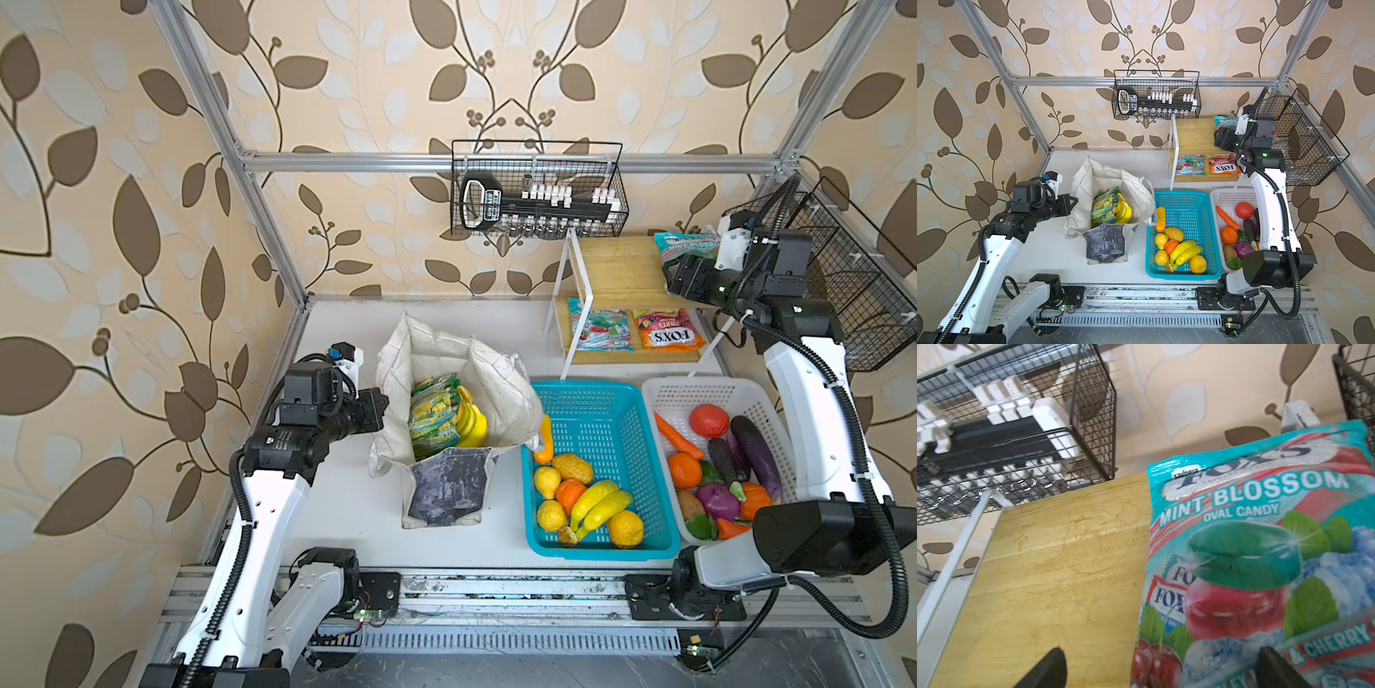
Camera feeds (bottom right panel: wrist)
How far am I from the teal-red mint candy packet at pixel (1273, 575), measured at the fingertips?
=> Right now, the teal-red mint candy packet at pixel (1273, 575) is 5.6 cm from the gripper tips.
